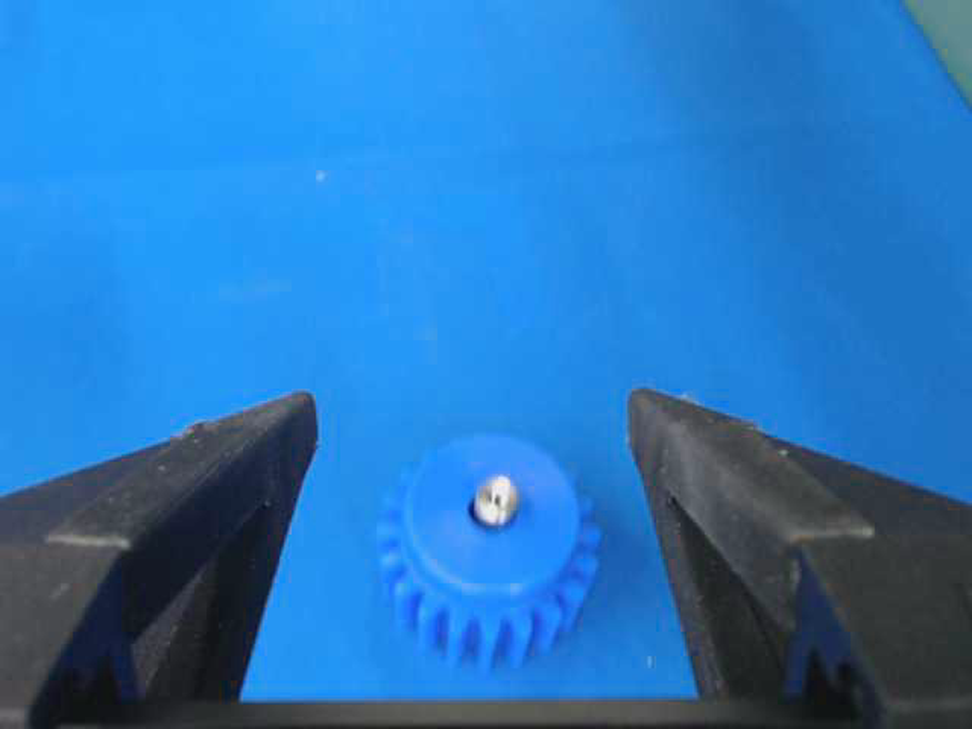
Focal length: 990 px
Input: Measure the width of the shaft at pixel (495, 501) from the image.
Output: ~1.2 centimetres
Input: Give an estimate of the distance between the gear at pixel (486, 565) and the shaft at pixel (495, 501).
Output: ~1.8 centimetres
